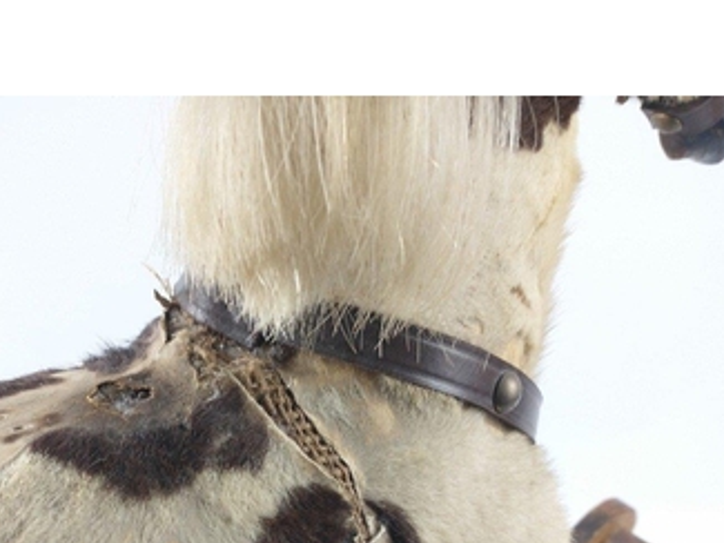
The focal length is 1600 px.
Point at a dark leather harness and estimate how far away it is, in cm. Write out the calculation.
Location: (388, 354)
Opposite edges: (179, 297), (540, 399)
Span in pixels = sqrt((540 - 179)^2 + (399 - 297)^2) = 375 px
Physical span ≈ 15.0 cm
Distance from the camera = focal length * physical span / span in pixels = 1600 * 15.0 / 375 = 64.0 cm
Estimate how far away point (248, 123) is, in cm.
56.6
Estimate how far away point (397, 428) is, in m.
0.647
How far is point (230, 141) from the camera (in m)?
0.571
